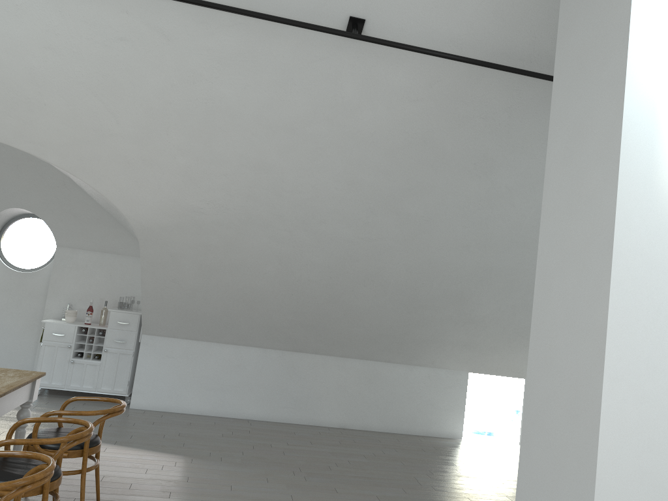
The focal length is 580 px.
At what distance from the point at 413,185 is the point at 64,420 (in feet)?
11.2

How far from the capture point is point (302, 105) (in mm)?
4719

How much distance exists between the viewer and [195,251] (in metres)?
6.06

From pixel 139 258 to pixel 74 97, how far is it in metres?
3.69

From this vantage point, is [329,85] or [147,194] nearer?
[329,85]

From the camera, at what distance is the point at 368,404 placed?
25.2 ft

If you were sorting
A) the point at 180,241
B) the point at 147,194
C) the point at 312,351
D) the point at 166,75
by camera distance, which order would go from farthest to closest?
the point at 312,351, the point at 180,241, the point at 147,194, the point at 166,75

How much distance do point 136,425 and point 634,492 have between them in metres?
5.16

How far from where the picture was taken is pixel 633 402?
9.17 feet

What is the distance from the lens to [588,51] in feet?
10.9

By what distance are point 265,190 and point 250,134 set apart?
0.66 m

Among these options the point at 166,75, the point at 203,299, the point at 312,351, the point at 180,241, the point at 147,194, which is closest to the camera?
the point at 166,75

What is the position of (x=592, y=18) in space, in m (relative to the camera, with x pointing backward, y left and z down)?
(-3.34, -1.49, -1.24)

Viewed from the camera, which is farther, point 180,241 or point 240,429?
point 240,429

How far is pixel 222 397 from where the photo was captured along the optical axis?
24.1 feet

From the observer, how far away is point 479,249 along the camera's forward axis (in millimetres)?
6070

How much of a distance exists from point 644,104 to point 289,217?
11.3 feet

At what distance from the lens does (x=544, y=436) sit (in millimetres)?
3183

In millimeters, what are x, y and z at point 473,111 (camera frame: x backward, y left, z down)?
(-4781, -1157, -1003)

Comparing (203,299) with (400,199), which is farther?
(203,299)

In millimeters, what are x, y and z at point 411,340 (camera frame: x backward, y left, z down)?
(-7382, -987, 1375)

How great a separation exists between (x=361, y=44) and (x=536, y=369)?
8.51 feet

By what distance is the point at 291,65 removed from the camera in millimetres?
4451
